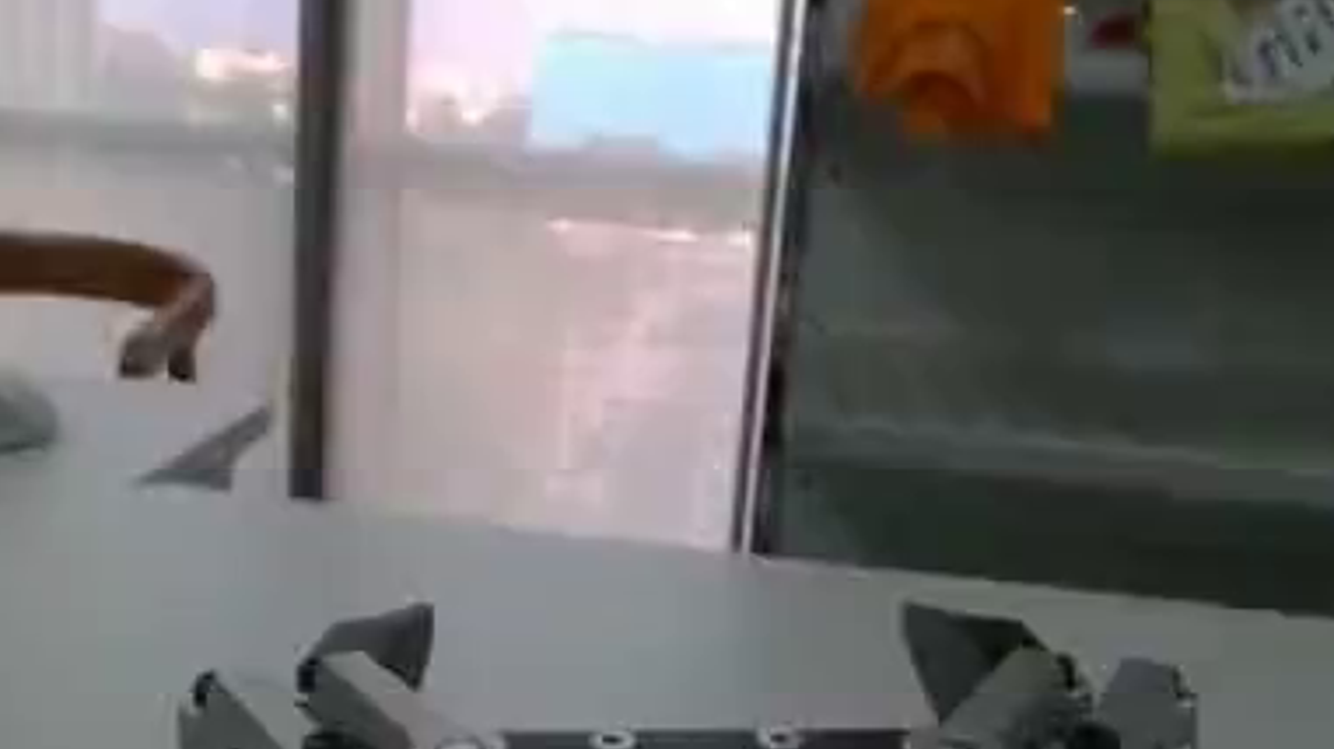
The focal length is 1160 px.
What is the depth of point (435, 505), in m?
1.840
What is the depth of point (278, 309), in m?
1.840
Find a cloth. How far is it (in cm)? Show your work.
Location: (957, 54)
Edge pixels: (856, 54), (1062, 54)
Size in the image = 1062 - 856 = 206 px
True size: about 18.2 cm
Depth = focal length * true size / size in the image = 1160 * 18.2 / 206 = 102.5 cm
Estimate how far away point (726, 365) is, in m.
1.717
